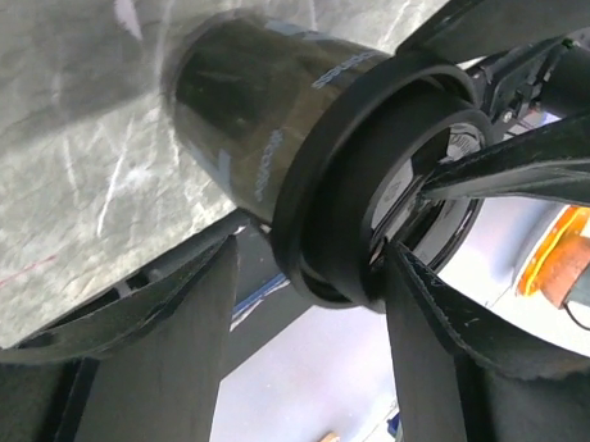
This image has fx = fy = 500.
Q1. Of the spot at column 71, row 368 and the spot at column 59, row 100, which sits deeper in the scene?
A1. The spot at column 59, row 100

Q2. From where this photo was taken, how far away is the spot at column 375, row 144? Measure in inches. A rough figure will do.
A2. 5 in

Q3. What distance separates the spot at column 119, row 87 from the camera? Measure in inches. A rough figure will do.
A3. 7 in

Q4. how far is it the spot at column 375, row 144 to the spot at column 59, row 100
Measure in inches. A rough figure will do.
A4. 4 in

Q5. Range to the spot at column 163, row 167? Measure in inches. A rough figure will do.
A5. 9 in

Q6. Where along the depth axis is the spot at column 550, row 333, counting from the camera? Measure in inches. A rough figure will do.
A6. 33 in

Q7. How distant is the spot at column 71, row 368 from the spot at column 346, row 282? Measure in inches. A rough figure will do.
A7. 4 in

Q8. What's the distance to the spot at column 346, row 282 from the camera position? Measure in inches. A rough figure will do.
A8. 5 in

